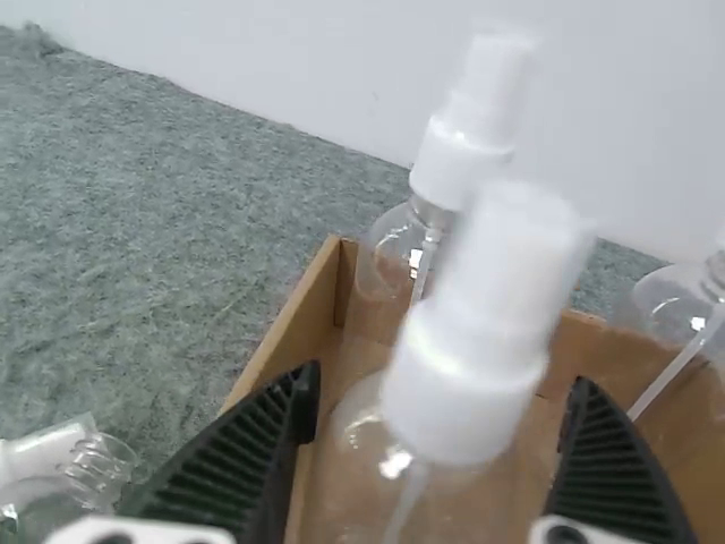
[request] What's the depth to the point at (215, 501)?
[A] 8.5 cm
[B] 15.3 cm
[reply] A
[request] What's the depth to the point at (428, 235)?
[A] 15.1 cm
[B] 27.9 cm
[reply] A
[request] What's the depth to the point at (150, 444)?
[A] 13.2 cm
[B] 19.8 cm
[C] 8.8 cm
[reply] B
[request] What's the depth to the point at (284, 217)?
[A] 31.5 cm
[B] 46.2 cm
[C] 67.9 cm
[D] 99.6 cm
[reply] A
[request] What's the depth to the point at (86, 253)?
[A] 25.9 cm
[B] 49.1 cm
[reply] A
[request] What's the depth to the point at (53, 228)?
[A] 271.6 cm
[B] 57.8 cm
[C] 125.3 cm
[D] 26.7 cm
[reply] D
